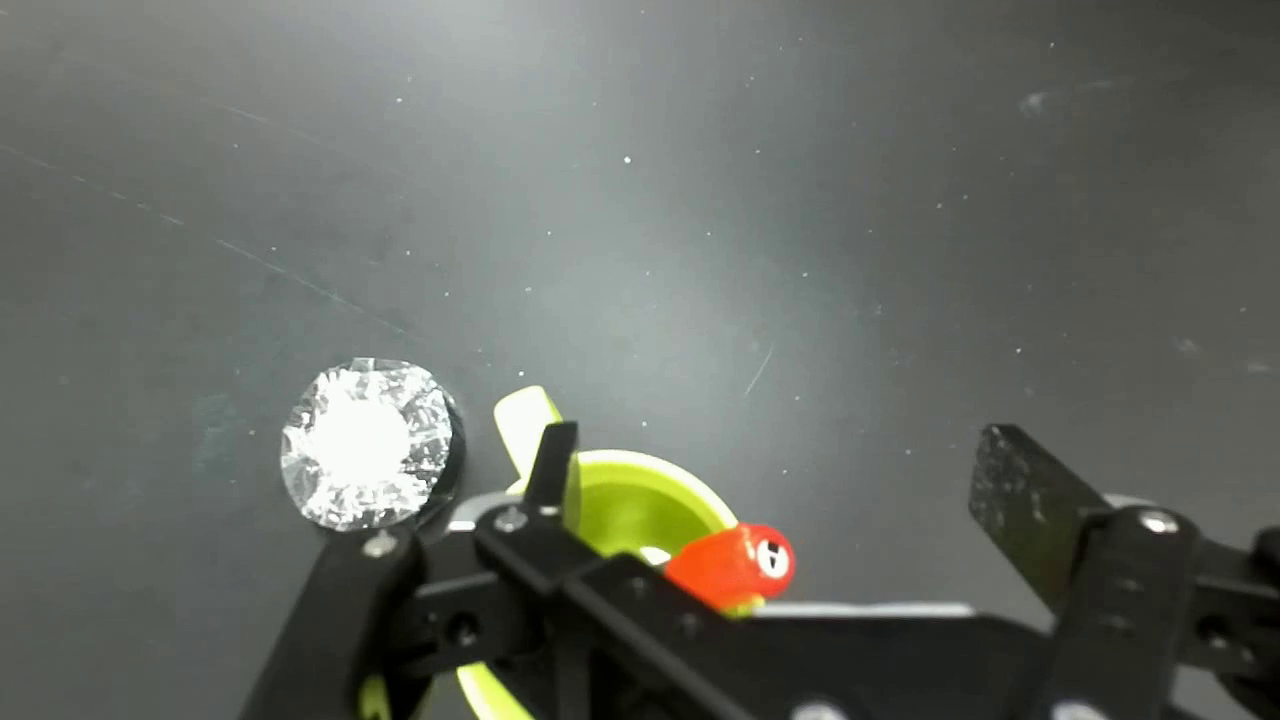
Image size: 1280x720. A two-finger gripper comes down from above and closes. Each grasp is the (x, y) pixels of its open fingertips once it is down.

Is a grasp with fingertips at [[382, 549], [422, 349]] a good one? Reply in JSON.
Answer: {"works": true}

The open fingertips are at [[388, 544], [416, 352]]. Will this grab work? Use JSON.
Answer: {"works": true}

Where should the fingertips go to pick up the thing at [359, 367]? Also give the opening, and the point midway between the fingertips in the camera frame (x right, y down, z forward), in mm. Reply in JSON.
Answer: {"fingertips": [[325, 548], [432, 354]], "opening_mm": 90, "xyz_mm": [-111, 36, 310]}

